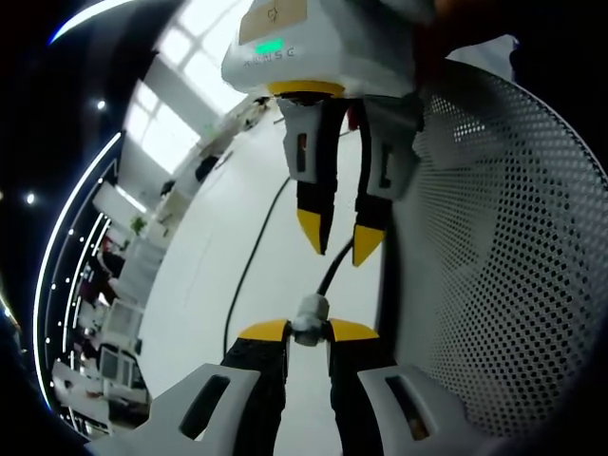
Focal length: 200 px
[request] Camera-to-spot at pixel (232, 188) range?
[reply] 30.6 in.
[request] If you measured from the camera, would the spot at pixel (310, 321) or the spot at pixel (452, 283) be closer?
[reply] The spot at pixel (310, 321).
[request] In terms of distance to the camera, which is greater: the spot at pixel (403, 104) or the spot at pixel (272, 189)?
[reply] The spot at pixel (272, 189).
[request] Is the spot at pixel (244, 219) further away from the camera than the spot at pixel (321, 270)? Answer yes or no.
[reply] Yes.
